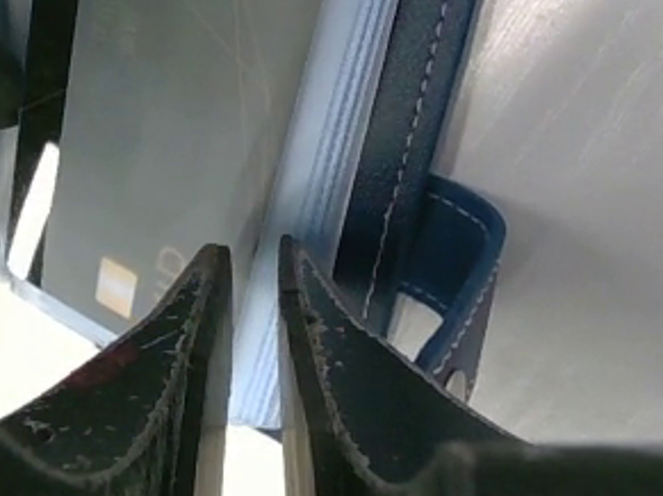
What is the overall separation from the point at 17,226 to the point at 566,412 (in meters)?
0.11

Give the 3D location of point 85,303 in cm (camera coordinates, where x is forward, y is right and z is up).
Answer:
(17.5, -4.8, -1.1)

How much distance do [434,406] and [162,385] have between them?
2.6 cm

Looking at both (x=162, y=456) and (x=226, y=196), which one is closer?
(x=162, y=456)

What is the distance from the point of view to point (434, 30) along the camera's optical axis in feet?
0.41

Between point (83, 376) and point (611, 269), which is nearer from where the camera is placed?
point (83, 376)

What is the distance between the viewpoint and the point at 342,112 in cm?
13.4

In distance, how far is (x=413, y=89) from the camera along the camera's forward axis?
129 millimetres

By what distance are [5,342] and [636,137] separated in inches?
5.99

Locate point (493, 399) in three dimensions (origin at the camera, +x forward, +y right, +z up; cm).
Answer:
(14.8, 2.6, -2.4)

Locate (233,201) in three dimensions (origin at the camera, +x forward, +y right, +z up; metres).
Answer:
(0.149, -0.016, 0.008)

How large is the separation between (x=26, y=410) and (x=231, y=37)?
2.89 inches

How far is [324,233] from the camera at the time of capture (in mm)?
143

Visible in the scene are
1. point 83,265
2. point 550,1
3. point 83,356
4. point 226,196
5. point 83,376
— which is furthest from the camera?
point 83,356

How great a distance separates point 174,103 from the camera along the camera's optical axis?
0.482ft

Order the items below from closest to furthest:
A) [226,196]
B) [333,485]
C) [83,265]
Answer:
[333,485], [226,196], [83,265]

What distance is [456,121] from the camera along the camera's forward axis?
13.2 cm

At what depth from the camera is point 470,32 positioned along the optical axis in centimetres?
12.5

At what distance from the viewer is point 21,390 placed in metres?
0.21

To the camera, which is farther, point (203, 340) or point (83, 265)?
point (83, 265)

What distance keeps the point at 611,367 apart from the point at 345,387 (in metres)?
0.06

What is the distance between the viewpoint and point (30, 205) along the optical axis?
173 mm

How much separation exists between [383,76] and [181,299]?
0.04m
